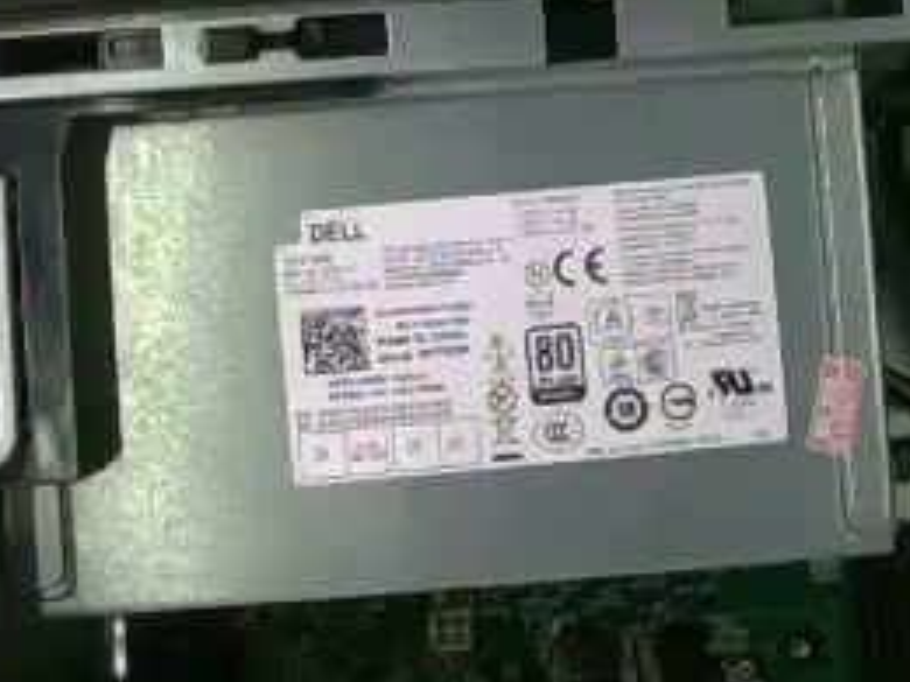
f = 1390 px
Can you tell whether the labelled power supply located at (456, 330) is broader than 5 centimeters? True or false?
true

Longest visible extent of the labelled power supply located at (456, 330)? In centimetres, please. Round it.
12

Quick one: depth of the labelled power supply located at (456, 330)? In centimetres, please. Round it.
22

